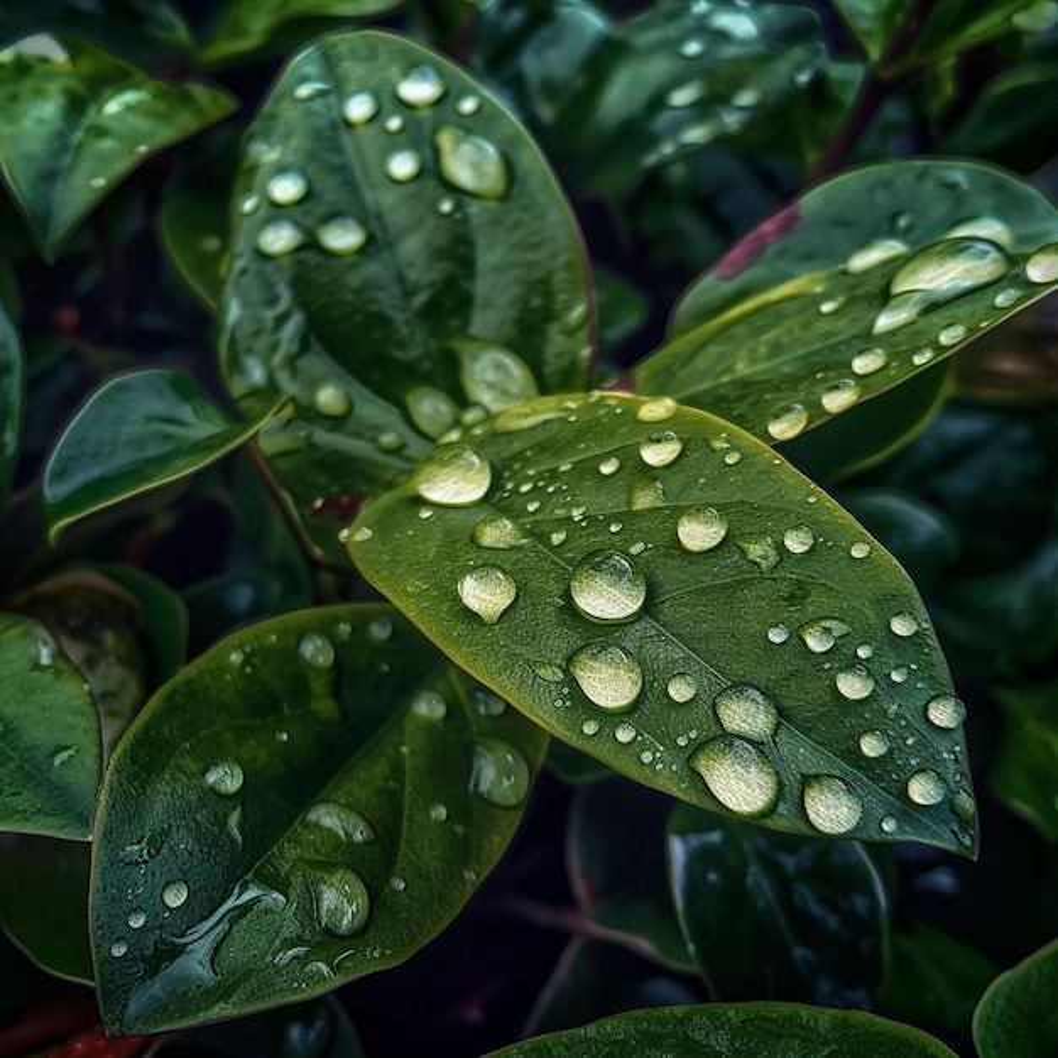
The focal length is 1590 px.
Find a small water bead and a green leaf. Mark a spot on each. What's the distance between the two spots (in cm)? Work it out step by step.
Small water bead: pixel (737, 774), depth: about 12.3 cm
Green leaf: pixel (683, 617), depth: about 13.0 cm
Gap in the image plane: about 1.2 cm
Depth gap = 13.0 - 12.3 = 0.7 cm
Distance = sqrt(gap in the image plane^2 + depth gap^2) = sqrt(1.2^2 + 0.7^2) = 1.4 cm
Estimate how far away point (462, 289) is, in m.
0.17
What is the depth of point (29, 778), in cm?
14.6
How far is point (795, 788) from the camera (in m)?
0.12
